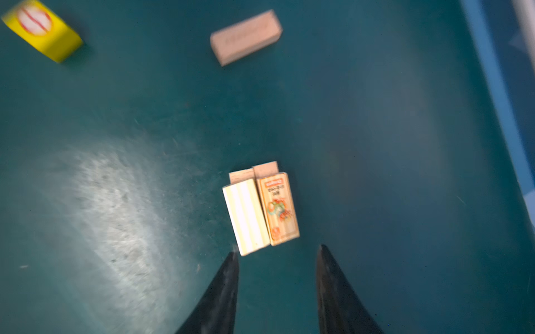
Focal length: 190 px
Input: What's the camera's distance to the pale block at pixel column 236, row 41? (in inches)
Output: Approximately 7.7in.
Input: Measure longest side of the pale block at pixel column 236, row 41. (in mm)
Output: Probably 80mm.
